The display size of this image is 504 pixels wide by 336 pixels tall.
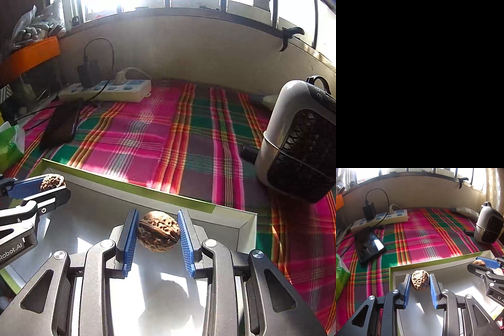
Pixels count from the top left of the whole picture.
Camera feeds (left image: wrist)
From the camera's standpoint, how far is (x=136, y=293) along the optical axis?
0.334 ft

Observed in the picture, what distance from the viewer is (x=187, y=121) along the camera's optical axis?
0.26 metres

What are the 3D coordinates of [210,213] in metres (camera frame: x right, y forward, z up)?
(0.037, 0.132, -0.039)

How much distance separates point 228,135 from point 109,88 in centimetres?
26.8

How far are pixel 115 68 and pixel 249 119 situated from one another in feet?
1.30

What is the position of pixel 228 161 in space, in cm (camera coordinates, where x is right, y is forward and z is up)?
(8.0, 20.0, 0.9)

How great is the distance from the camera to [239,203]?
6.31 inches

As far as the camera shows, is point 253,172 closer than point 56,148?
Yes

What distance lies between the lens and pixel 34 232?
7.1cm

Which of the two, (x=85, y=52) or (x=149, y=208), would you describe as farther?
(x=85, y=52)

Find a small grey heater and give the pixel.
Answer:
(309,139)

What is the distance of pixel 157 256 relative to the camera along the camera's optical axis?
12.5 cm

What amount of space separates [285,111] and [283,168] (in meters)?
0.06

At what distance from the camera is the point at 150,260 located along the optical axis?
0.12 m

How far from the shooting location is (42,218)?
0.453 feet

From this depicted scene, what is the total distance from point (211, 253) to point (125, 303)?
0.311 ft

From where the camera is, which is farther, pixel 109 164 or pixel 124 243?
pixel 109 164

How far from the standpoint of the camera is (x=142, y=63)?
1.246ft
